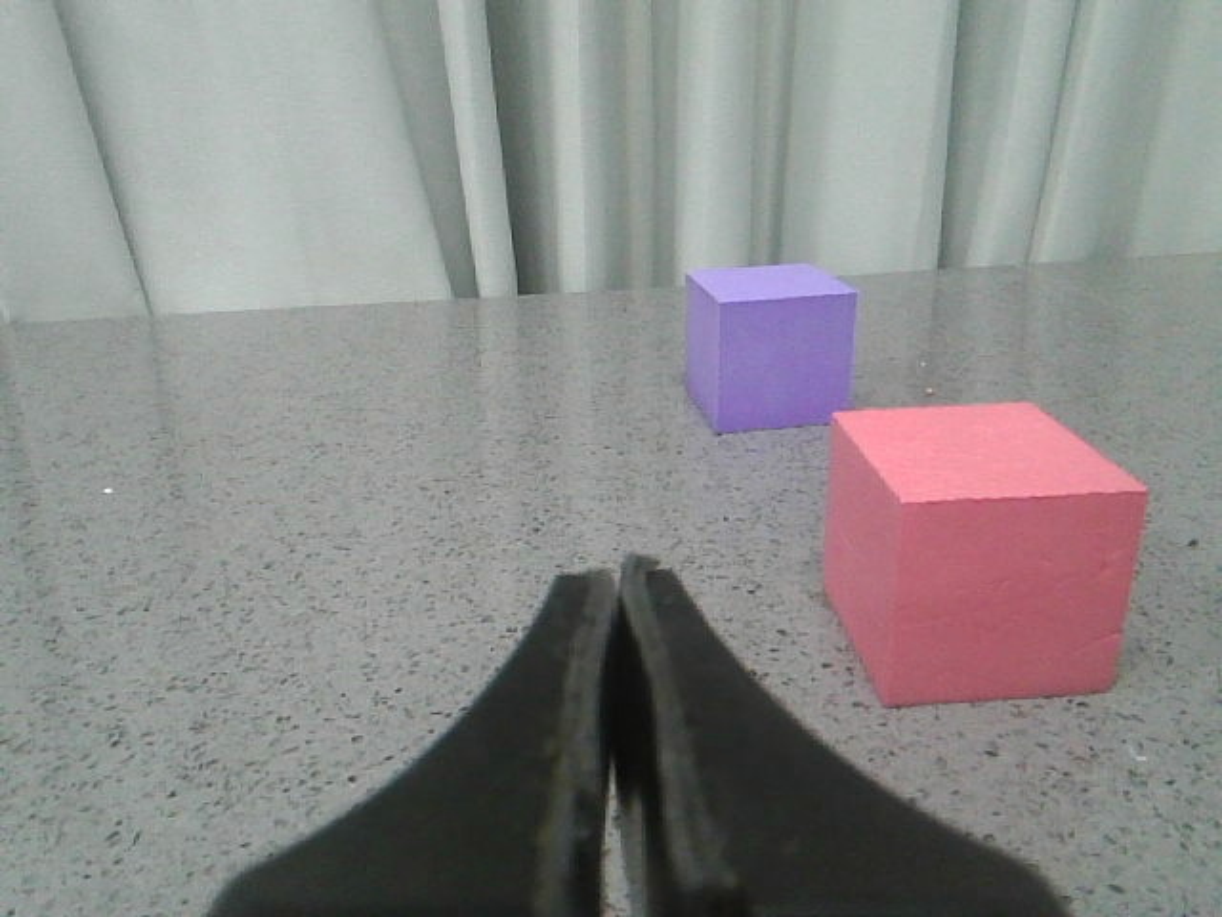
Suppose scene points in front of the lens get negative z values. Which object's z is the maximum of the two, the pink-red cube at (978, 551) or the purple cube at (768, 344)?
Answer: The pink-red cube
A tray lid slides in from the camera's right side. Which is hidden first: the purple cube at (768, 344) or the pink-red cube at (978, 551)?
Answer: The pink-red cube
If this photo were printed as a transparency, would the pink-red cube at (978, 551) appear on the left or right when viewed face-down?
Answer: Left
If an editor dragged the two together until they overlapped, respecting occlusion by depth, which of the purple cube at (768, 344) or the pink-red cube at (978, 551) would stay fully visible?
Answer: The pink-red cube
